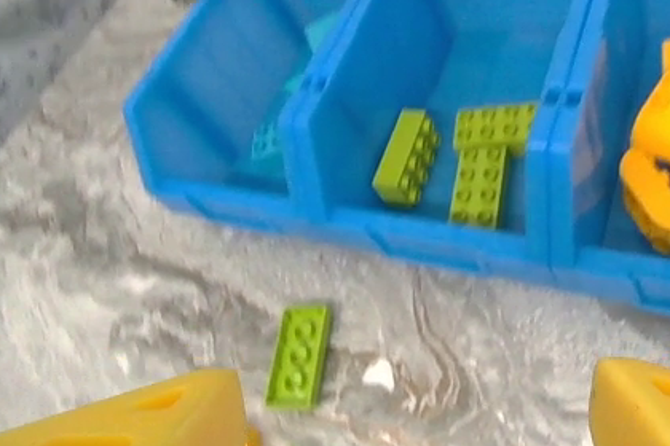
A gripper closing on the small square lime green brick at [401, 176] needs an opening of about 3 cm.
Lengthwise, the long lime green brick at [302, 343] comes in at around 6 cm.
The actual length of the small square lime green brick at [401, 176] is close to 7 cm.
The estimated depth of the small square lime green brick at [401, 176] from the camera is 41 cm.
